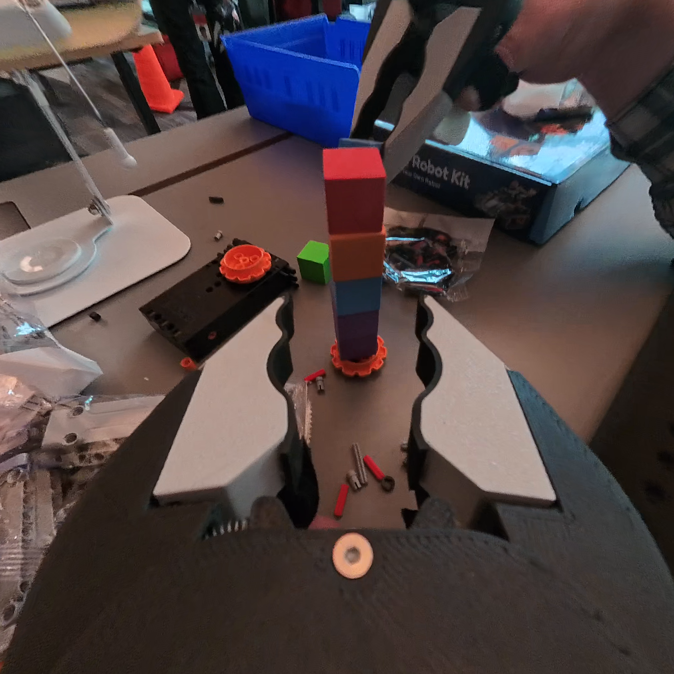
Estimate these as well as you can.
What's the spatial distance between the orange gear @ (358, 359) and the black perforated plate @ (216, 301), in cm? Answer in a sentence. The distance from the orange gear @ (358, 359) to the black perforated plate @ (216, 301) is 12 cm.
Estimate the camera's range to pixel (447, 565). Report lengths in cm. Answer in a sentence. Measured from the camera, pixel (447, 565) is 5 cm away.
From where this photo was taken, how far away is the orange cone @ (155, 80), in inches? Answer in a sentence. From the lens, the orange cone @ (155, 80) is about 101 in away.
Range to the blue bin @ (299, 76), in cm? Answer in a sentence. Relative to the camera, the blue bin @ (299, 76) sits at a depth of 41 cm.
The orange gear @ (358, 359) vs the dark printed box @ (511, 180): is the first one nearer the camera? Yes.
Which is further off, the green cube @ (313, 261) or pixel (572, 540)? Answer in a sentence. Checking the green cube @ (313, 261) against pixel (572, 540), the farther from the camera turns out to be the green cube @ (313, 261).
